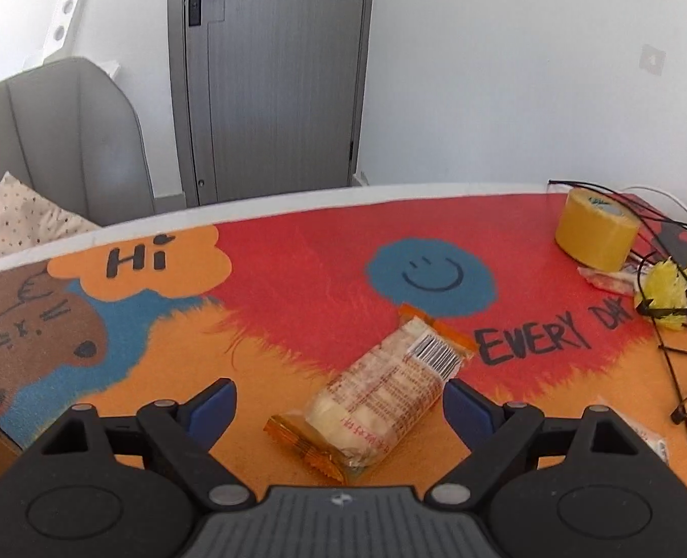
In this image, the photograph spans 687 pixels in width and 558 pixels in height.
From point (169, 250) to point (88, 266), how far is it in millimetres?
68

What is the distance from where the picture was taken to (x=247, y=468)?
0.144 metres

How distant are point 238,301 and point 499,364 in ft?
0.524

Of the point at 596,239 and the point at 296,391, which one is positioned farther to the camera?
the point at 596,239

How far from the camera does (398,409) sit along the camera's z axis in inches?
5.83

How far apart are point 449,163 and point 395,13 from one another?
0.685 meters

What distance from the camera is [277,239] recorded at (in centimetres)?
28.1

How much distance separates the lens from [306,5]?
4.232 ft

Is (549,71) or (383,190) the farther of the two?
(549,71)

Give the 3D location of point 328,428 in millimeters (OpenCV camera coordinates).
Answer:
(-6, 58, 140)

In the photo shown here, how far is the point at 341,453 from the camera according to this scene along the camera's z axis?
13.3 cm

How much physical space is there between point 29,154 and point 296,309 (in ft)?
2.192

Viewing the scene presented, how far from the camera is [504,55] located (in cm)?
78.7

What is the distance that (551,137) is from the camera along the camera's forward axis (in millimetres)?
726

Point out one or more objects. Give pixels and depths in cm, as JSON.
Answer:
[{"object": "cracker pack", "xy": [385, 390], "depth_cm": 15.5}, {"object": "small wrapped packet", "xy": [605, 279], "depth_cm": 27.4}]

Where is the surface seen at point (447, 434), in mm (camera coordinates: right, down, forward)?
(50, 73, 164)

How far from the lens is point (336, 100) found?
162.3 centimetres

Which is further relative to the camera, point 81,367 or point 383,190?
point 383,190
